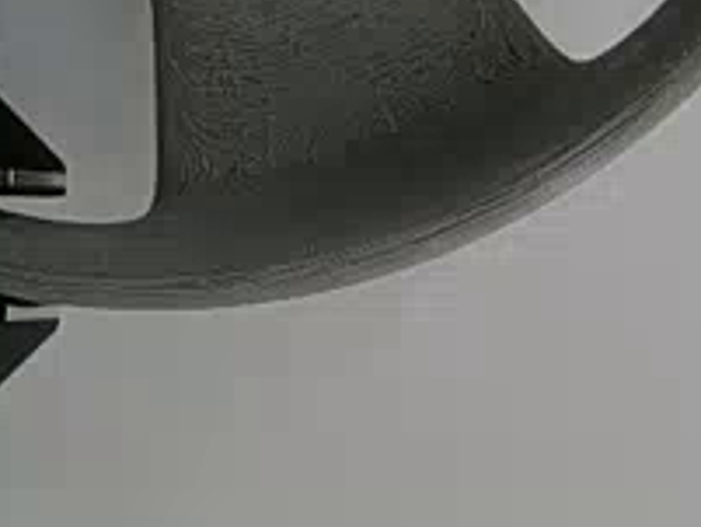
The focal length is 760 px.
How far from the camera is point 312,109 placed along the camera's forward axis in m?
0.139

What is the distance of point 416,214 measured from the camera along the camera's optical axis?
0.415ft

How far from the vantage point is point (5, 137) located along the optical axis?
0.129m

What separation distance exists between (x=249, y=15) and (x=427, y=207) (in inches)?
1.94

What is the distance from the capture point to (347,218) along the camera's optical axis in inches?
5.09

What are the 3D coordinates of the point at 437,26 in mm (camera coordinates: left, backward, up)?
(-16, -138, 44)

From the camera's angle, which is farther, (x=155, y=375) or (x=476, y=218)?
(x=155, y=375)

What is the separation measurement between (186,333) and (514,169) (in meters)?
0.140

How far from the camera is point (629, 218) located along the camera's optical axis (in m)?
0.229

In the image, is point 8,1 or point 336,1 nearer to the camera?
point 336,1

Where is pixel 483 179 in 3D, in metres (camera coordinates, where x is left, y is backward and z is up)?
(-0.022, -0.127, 0.014)

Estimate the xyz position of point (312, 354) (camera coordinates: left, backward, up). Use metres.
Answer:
(0.012, -0.234, -0.028)

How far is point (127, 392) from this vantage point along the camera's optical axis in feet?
0.777

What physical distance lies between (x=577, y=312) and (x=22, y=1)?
19.5cm

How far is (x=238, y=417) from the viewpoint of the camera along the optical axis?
0.775 feet

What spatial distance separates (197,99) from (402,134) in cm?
3.9

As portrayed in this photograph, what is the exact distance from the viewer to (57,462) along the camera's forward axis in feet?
0.790

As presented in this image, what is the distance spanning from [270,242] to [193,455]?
13.2 centimetres

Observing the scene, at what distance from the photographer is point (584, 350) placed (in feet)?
0.759

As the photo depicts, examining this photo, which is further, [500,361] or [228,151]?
[500,361]

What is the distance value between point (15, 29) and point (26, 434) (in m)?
0.126
